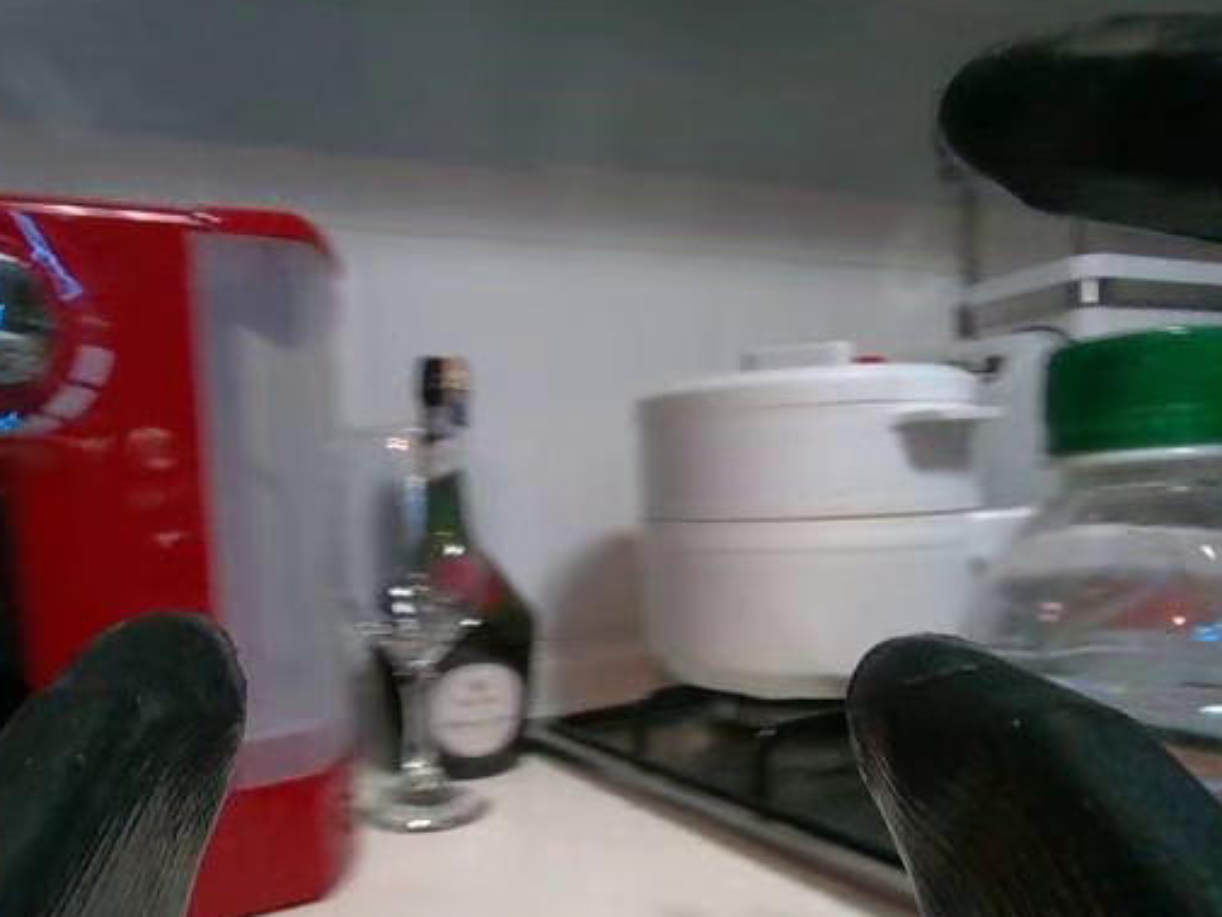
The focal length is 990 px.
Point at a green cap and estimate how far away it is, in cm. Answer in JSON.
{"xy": [1148, 385], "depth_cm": 15.3}
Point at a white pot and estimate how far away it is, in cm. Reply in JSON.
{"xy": [809, 552], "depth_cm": 49.8}
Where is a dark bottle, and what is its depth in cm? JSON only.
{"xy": [465, 632], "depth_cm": 54.1}
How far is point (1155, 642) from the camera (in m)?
0.15
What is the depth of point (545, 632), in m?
0.69
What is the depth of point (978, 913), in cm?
7.7
